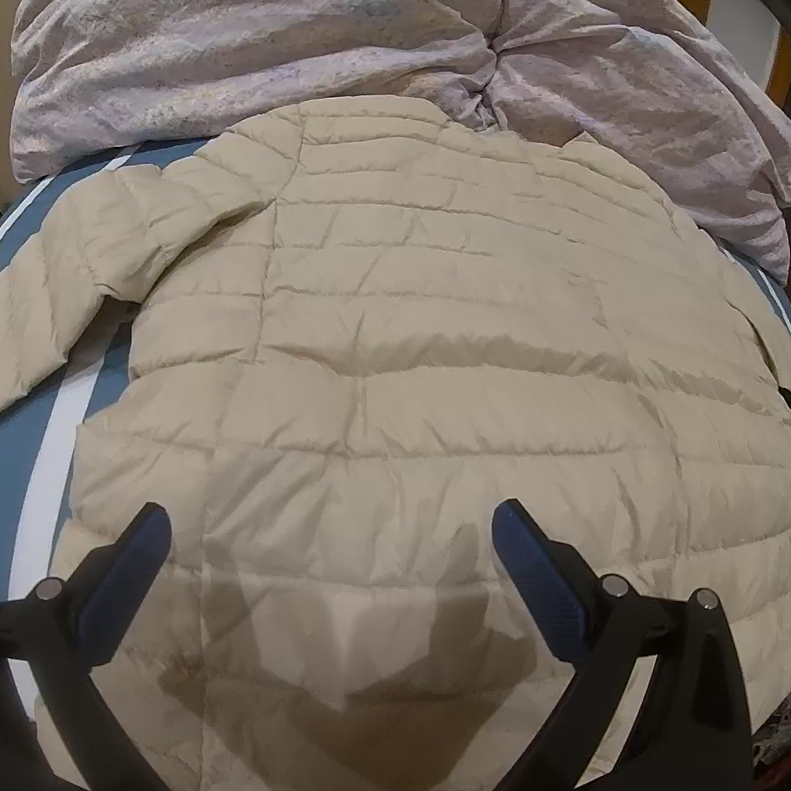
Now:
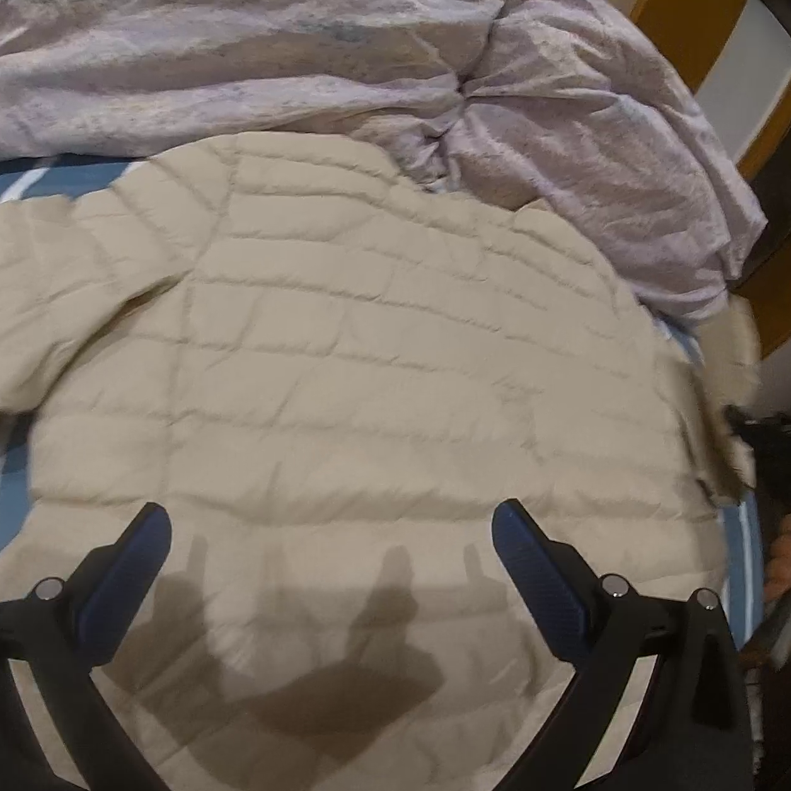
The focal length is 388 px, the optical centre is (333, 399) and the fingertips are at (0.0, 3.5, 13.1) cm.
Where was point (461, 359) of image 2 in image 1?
[525, 251]
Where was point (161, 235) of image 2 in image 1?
[245, 178]
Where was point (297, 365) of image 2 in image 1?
[374, 252]
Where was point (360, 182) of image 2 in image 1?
[414, 126]
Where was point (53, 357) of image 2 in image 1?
[157, 258]
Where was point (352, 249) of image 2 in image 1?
[414, 175]
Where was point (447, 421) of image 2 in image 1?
[516, 293]
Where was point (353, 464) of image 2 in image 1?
[431, 313]
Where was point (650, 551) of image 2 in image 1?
[738, 434]
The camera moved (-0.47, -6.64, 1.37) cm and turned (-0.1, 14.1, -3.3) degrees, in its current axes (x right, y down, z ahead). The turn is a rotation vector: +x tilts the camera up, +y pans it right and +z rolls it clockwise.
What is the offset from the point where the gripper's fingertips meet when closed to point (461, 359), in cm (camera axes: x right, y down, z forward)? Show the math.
Same point in image 1: (525, 251)
Lens distortion: too large to triangulate
Depth by eye: about 22.5 cm
Right of the camera: about 7.7 cm
Down from the camera: about -2.4 cm
From the fingertips = (right, down, depth) - fingertips = (7.7, -2.4, 22.5) - (0.0, 3.5, 13.1) = (7.7, -5.9, 9.4) cm
Between the fingers? no
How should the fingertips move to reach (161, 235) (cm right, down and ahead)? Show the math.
Same point in image 1: (245, 178)
Lens distortion: too large to triangulate
Depth by eye: about 21.5 cm
Right of the camera: about -11.1 cm
Down from the camera: about -10.6 cm
From the fingertips = (right, down, depth) - fingertips = (-11.1, -10.6, 21.5) - (0.0, 3.5, 13.1) = (-11.1, -14.1, 8.4) cm
Between the fingers? no
